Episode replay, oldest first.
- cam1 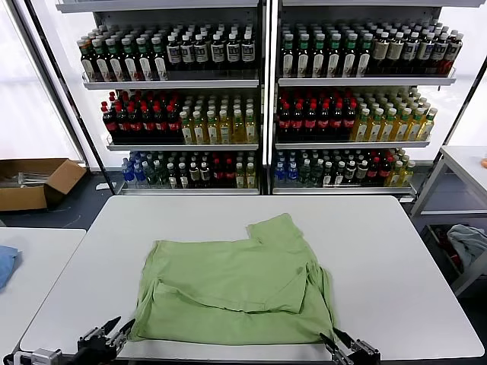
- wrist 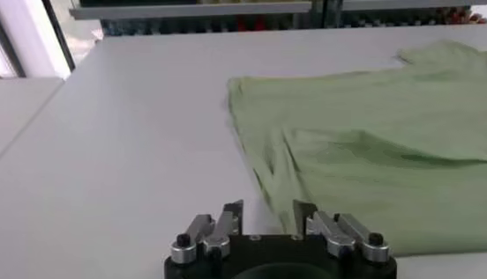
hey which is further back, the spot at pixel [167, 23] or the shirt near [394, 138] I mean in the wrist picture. the spot at pixel [167, 23]
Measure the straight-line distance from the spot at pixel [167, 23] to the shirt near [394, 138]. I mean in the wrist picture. 47.3 inches
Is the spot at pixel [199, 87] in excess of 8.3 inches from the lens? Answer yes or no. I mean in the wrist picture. yes
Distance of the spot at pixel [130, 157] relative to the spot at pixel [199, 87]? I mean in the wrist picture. 6.7 inches
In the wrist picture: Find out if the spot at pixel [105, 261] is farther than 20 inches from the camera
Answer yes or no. no
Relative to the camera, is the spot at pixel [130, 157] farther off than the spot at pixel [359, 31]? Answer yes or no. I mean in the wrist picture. no
